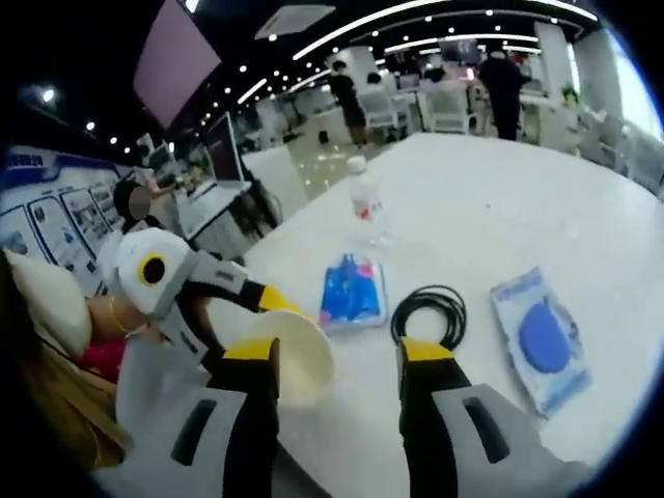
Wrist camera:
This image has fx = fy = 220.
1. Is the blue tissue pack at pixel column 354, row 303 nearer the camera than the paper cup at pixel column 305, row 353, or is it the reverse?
the paper cup
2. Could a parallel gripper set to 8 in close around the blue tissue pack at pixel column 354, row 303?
yes
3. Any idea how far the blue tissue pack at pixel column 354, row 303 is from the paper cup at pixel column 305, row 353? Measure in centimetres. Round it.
19 cm
